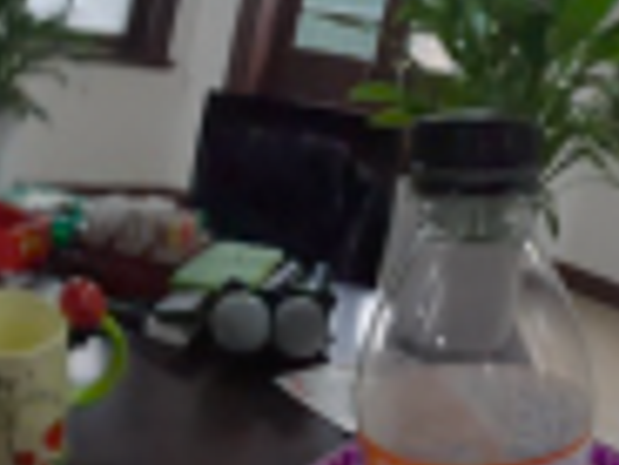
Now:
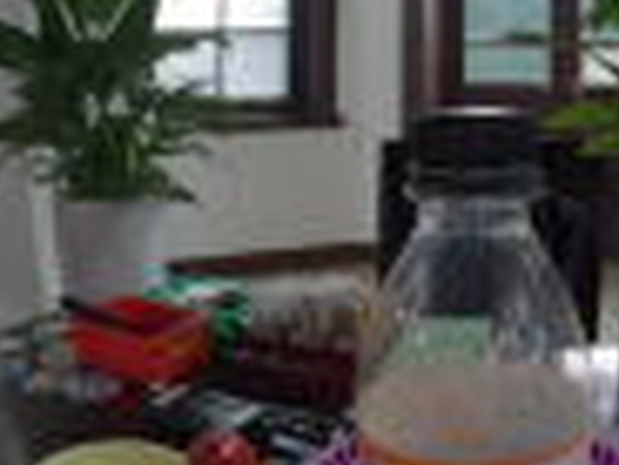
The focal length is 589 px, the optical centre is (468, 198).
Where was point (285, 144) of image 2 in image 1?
[120, 80]
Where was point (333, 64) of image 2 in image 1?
[174, 7]
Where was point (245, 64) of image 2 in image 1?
out of view
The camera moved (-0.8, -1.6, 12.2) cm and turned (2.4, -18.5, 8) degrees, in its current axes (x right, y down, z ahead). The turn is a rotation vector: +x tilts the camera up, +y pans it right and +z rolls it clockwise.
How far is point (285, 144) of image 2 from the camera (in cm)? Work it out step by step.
Match in image 1: (120, 80)
Lens distortion: too large to triangulate
Estimated depth ≈ 308.7 cm
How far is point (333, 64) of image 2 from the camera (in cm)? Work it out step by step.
Match in image 1: (174, 7)
Lens distortion: too large to triangulate
Estimated depth ≈ 321.2 cm
